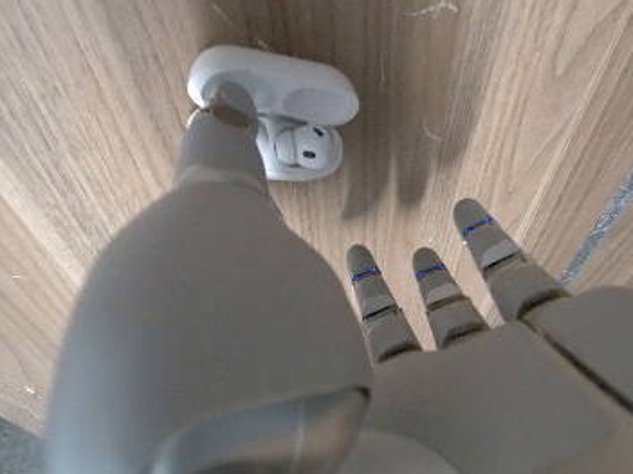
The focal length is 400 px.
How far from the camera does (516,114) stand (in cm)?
20.5

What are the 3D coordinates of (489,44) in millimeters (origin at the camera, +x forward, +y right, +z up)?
(174, 75, 76)

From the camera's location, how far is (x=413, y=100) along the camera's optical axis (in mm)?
185

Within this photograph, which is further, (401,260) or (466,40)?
(401,260)

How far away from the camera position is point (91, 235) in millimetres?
196

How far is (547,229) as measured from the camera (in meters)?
0.288

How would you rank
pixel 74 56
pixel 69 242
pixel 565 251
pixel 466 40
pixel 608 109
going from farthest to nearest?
pixel 565 251 > pixel 608 109 > pixel 69 242 > pixel 466 40 > pixel 74 56

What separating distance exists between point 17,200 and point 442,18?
0.188m

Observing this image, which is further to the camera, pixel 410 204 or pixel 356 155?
pixel 410 204

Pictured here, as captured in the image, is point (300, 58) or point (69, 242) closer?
point (300, 58)

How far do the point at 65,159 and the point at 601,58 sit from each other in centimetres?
24.6

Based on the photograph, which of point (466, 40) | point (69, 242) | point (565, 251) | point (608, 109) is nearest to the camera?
point (466, 40)

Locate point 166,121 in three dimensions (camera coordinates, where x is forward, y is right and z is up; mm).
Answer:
(165, -59, 42)

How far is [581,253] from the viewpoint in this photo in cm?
32.7

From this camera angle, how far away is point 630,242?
33.5 centimetres

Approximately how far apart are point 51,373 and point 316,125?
23.8cm

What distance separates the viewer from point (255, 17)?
5.75 inches

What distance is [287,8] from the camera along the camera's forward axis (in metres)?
0.146

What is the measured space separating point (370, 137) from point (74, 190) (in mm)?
132

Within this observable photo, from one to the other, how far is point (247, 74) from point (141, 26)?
0.126ft

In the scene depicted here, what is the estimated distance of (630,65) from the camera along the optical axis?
20.0cm

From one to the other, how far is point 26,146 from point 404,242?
197 mm

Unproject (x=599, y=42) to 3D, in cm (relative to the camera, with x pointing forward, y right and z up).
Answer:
(18.6, 13.3, 8.4)
